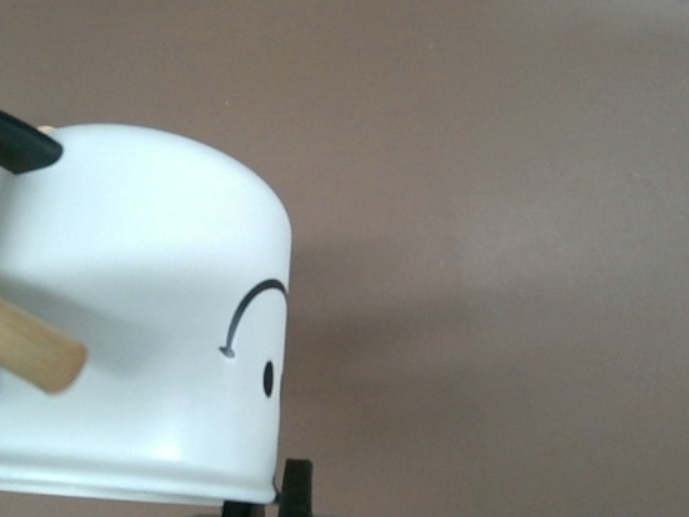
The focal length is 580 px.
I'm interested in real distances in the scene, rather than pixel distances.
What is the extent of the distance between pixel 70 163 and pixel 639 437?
20.18 inches

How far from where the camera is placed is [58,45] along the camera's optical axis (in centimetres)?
42.2

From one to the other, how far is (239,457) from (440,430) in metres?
0.345

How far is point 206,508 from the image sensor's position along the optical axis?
39.3cm

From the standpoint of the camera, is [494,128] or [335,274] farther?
[494,128]

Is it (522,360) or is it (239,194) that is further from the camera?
(522,360)

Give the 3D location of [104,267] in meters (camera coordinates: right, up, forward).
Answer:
(-0.058, -0.002, 0.136)

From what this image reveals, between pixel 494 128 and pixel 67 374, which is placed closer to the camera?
pixel 67 374

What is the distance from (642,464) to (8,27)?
61.6 cm

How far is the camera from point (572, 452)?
48.2 centimetres

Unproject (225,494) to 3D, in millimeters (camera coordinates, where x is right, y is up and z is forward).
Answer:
(-28, -56, 132)

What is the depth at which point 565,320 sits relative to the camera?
19.48 inches

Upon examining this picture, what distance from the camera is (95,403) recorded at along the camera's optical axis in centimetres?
12.4

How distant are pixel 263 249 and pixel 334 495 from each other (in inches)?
12.70

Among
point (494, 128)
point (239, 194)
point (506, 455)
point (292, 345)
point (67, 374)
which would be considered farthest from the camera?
point (494, 128)

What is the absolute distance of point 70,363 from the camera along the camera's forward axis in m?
0.115

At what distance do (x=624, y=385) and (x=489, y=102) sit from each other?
0.268 meters

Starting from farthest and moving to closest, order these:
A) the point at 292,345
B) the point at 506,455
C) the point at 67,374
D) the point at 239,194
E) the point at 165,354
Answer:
the point at 506,455 → the point at 292,345 → the point at 239,194 → the point at 165,354 → the point at 67,374

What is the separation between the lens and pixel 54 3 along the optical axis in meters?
0.425

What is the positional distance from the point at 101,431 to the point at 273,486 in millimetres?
50

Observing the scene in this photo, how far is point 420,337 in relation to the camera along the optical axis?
462mm

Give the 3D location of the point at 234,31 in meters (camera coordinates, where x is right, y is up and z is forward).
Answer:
(-0.086, 0.177, 0.456)

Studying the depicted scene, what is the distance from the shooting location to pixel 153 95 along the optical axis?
434mm
